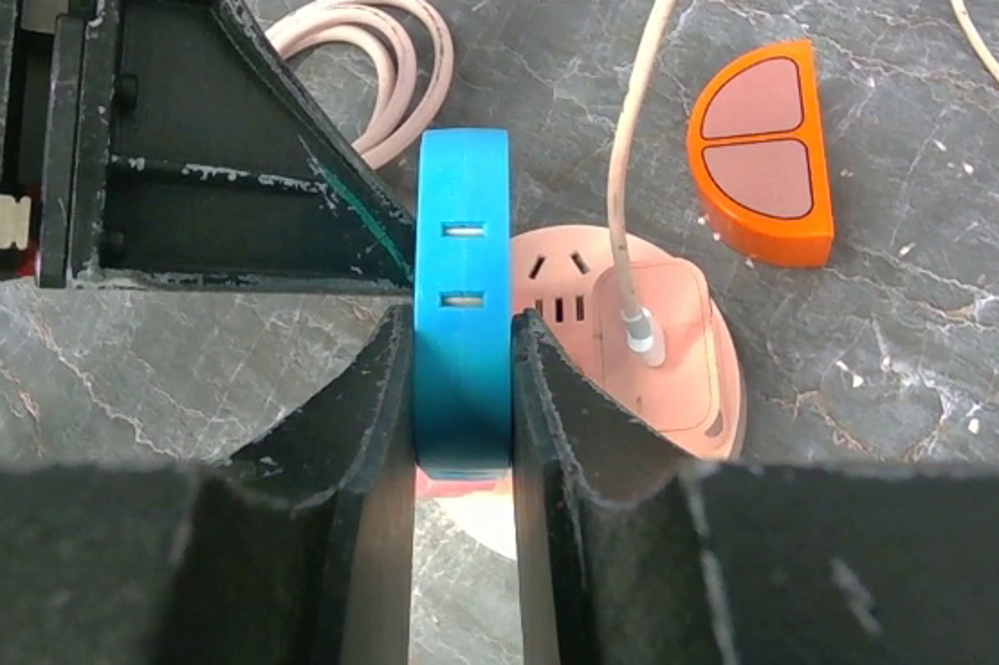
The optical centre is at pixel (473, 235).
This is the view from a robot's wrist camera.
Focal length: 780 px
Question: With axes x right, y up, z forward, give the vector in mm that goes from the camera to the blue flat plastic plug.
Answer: (-2, 3, 138)

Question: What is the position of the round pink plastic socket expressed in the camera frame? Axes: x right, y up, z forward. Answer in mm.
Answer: (24, -16, 230)

